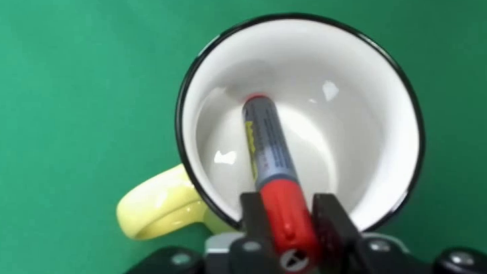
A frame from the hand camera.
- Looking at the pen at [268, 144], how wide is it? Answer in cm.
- About 1.4 cm, judging by the image.
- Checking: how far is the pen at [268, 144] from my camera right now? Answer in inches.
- Depth: 7.2 in.
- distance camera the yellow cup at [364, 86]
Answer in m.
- About 0.188 m.
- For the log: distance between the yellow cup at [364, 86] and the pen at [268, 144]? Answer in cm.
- Approximately 4.4 cm.
